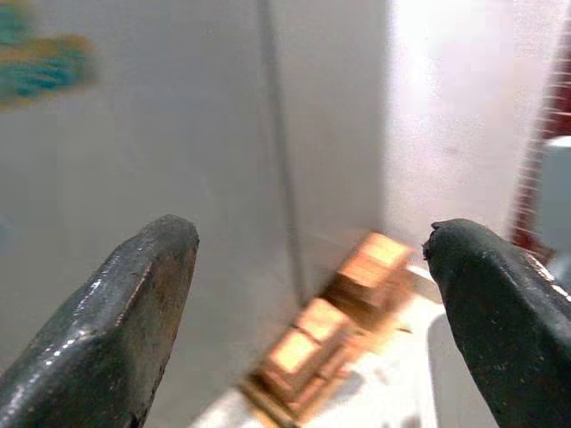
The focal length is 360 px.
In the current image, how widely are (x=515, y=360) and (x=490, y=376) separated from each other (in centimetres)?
1.0

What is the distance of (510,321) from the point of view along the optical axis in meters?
0.067

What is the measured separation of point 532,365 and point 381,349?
0.954 meters

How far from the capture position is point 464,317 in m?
0.083

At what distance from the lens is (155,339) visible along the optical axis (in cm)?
7.4

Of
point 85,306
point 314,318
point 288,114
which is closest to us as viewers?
point 85,306

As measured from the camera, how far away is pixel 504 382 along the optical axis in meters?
0.070

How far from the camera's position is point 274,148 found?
591mm

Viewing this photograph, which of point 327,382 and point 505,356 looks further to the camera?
point 327,382

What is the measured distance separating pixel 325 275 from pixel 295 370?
229 millimetres

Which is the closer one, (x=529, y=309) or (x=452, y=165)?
(x=529, y=309)

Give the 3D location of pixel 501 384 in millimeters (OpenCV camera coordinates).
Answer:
(42, 34, 70)

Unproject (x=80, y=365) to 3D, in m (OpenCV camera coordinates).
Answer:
(-0.032, 0.024, 0.055)

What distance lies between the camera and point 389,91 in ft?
2.741

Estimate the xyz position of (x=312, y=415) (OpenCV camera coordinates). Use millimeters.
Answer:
(62, 468, 818)

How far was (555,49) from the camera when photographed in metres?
0.592

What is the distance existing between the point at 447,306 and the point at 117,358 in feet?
0.247

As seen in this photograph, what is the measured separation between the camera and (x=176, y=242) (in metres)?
0.082

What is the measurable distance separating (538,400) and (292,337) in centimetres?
76.4

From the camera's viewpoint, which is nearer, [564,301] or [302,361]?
[564,301]

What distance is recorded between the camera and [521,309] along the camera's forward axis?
0.211 ft

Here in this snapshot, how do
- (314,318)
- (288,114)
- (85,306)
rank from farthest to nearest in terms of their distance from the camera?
(314,318) > (288,114) > (85,306)

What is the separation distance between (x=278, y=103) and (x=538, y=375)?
54.4 cm
